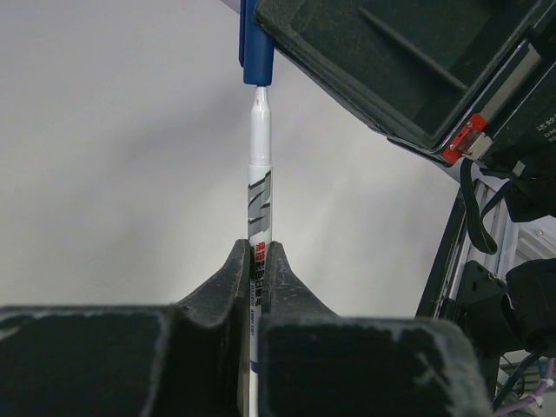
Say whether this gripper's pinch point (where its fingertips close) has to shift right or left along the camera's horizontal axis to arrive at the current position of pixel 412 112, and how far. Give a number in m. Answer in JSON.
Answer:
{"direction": "right", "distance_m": 0.049}

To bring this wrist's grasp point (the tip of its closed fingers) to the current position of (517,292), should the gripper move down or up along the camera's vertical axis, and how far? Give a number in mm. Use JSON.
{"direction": "down", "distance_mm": 65}

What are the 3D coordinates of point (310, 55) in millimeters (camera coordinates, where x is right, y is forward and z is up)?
(12, 118, 54)

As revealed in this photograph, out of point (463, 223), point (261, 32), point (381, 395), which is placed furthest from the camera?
point (463, 223)

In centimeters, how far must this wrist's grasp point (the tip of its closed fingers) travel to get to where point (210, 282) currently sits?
5.5

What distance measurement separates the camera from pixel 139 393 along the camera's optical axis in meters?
0.037

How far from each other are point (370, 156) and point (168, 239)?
13.38 inches

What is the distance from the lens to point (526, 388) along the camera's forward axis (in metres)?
0.423

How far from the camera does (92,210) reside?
33.6cm

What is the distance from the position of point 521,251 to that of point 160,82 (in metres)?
0.645

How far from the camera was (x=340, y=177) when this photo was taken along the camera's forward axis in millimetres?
488

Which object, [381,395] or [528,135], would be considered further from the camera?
[528,135]

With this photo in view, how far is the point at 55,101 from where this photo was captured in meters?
0.384

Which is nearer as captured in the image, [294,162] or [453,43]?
[453,43]

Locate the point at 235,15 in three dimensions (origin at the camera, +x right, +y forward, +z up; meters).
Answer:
(-0.074, 0.604, 0.350)

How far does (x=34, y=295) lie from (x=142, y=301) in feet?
0.280

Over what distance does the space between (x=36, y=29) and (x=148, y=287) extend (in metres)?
0.370

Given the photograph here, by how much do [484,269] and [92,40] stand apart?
0.629 m

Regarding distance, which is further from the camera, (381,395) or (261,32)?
(261,32)

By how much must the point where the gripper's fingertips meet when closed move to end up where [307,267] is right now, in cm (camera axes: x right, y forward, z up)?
(3.3, 24.3, -4.6)

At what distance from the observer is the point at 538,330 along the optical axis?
12.57 inches

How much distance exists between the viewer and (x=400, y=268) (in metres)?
0.442

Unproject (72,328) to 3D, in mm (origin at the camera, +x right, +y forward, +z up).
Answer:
(-20, 33, -12)

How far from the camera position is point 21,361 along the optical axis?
31 mm

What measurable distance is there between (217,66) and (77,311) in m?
0.536

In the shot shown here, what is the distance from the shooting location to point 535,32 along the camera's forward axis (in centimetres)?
11.8

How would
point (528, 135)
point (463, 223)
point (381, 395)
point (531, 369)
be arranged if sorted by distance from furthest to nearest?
1. point (463, 223)
2. point (531, 369)
3. point (528, 135)
4. point (381, 395)
